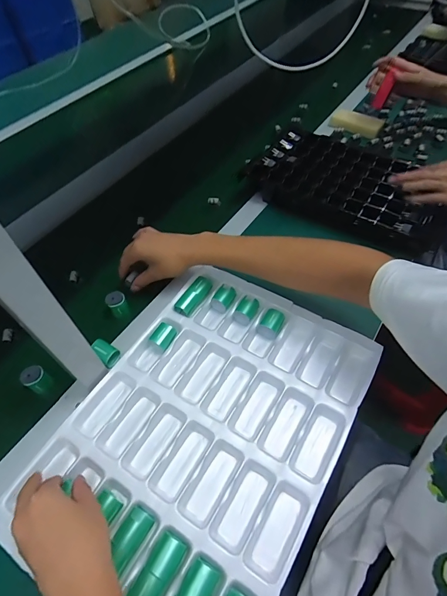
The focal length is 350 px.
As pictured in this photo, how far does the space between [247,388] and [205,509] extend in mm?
155

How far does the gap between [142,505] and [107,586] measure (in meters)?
0.104

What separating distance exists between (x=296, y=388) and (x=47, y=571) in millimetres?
327

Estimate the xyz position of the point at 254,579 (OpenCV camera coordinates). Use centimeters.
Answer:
(3.2, 28.9, 35.7)

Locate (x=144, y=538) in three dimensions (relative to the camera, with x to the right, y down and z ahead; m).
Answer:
(-0.087, 0.265, 0.382)

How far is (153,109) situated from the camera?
6.561ft

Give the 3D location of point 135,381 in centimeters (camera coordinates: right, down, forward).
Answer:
(-12.3, 11.7, 48.8)

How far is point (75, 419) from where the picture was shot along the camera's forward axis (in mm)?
463

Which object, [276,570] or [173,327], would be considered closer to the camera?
[276,570]

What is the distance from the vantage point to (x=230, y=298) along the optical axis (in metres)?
0.562

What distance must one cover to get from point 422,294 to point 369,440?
0.347 metres

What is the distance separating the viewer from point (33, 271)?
1.056ft

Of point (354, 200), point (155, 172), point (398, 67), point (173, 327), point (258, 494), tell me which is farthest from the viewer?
point (155, 172)

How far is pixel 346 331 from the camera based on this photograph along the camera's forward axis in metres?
0.519

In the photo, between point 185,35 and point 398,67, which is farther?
point 185,35

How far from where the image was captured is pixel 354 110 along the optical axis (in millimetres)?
859

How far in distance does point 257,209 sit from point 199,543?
60.4cm

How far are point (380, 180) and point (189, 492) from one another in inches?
24.45

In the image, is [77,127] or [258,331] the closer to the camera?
[258,331]

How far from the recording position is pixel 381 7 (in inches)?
53.48

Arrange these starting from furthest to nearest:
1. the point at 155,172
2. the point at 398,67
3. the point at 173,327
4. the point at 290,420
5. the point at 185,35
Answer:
the point at 185,35, the point at 155,172, the point at 398,67, the point at 173,327, the point at 290,420

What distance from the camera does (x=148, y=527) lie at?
383 millimetres

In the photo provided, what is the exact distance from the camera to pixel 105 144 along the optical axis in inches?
90.09
